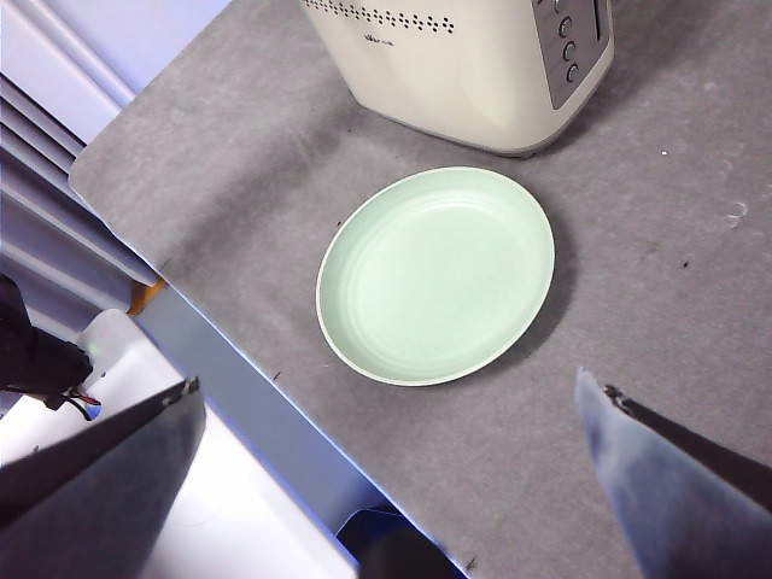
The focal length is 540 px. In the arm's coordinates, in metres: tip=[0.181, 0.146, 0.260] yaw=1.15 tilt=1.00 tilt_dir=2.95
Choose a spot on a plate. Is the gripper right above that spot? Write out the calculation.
Plate: pixel (436, 276)
Spot straight below the gripper: (529, 551)
Gap right in the picture ≈ -0.048 m
Gap up in the picture ≈ 0.205 m
Picture right, in the arm's axes = (cos(yaw), sin(yaw)) = (cos(1.15), sin(1.15)) = (0.408, 0.913)
Picture up, in the arm's axes = (-sin(yaw), cos(yaw)) = (-0.913, 0.408)
Move = gap right * picture right + gap up * picture up = -0.048 * (0.408, 0.913) + 0.205 * (-0.913, 0.408) = (-0.207, 0.040) m
New position = tip + move = (0.181, 0.146) + (-0.207, 0.040) = (-0.026, 0.186) m
Distance to move = sqrt((-0.207)^2 + 0.040^2) = 0.211 m
Lined up (within 0.02 m)? 0.211 >= 0.02, so no
